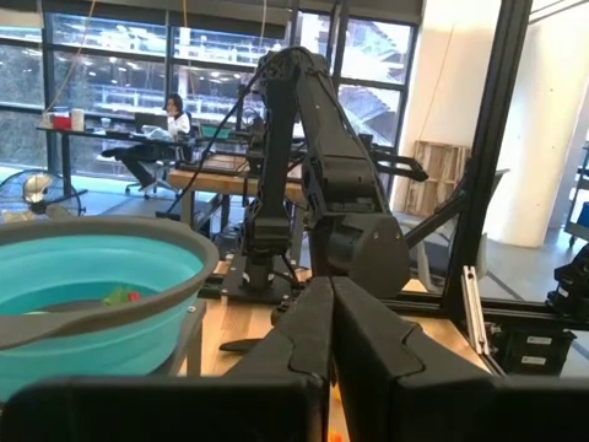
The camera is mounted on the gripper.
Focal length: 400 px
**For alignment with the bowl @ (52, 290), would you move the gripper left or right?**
left

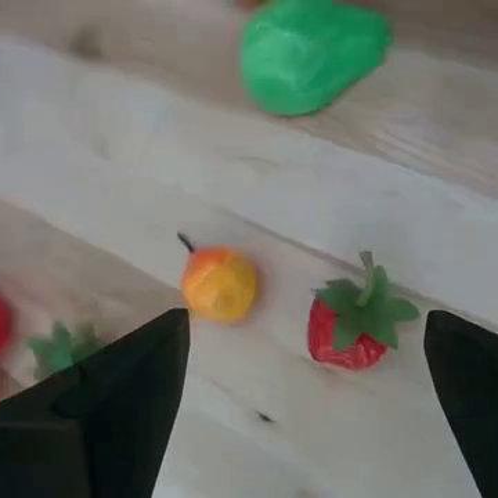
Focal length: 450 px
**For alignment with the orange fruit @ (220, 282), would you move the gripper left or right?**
left

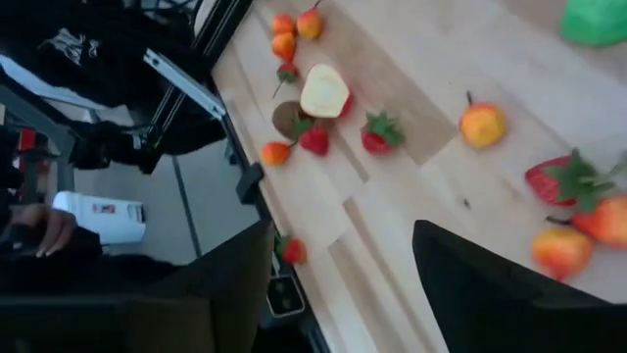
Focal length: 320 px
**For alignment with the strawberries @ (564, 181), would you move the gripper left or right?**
right

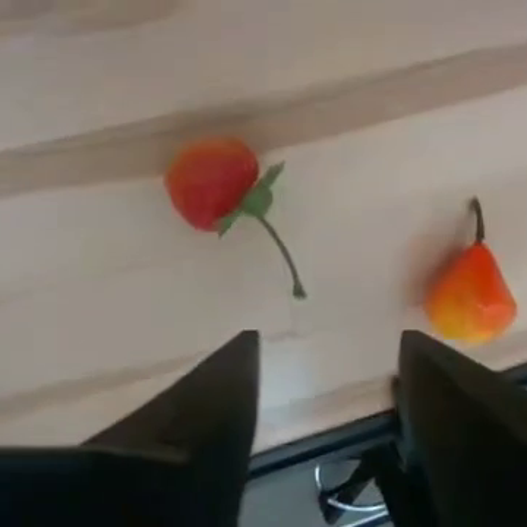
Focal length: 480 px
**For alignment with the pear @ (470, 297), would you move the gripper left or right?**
right

